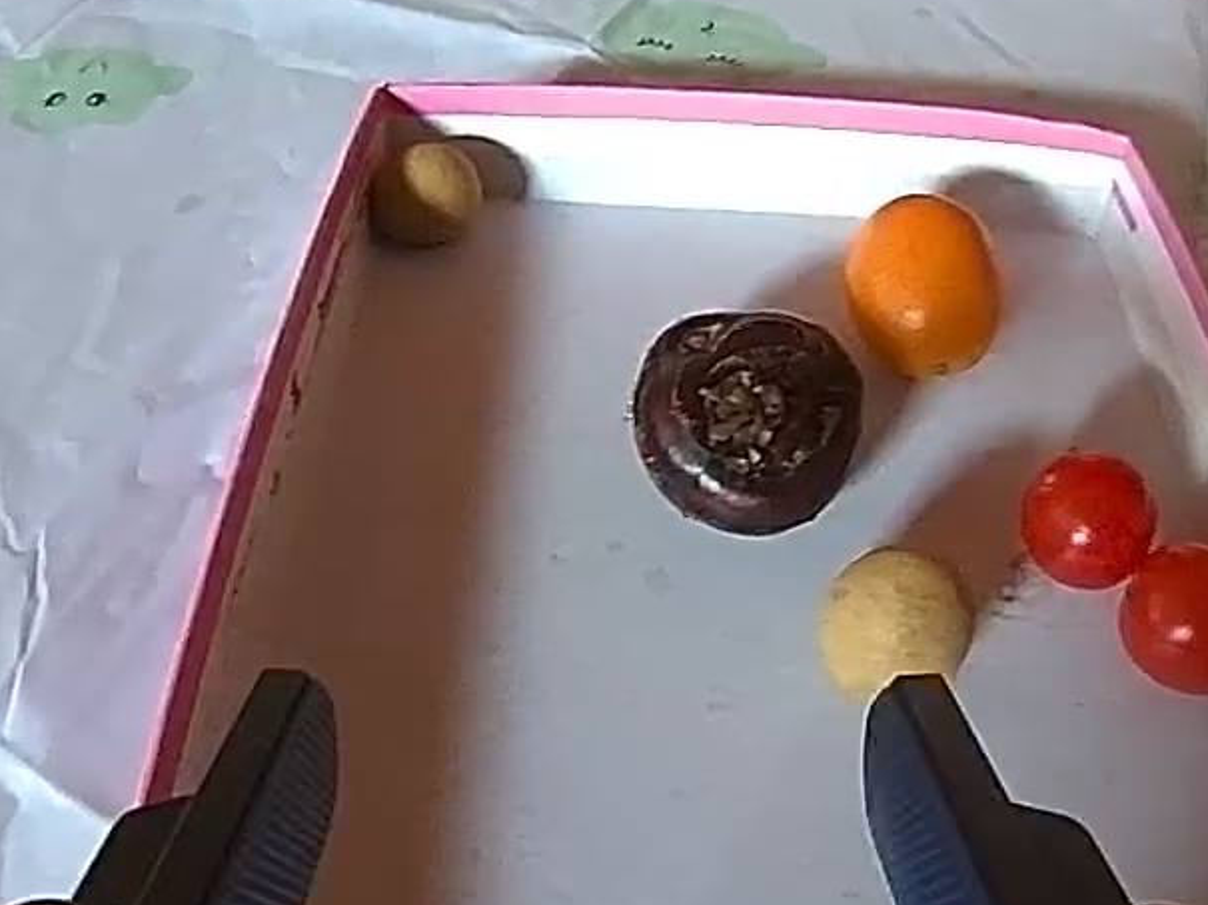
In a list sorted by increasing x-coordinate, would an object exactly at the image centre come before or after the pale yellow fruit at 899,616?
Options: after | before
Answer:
before
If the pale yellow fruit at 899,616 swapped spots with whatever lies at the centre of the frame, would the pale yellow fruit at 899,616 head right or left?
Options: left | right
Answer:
left
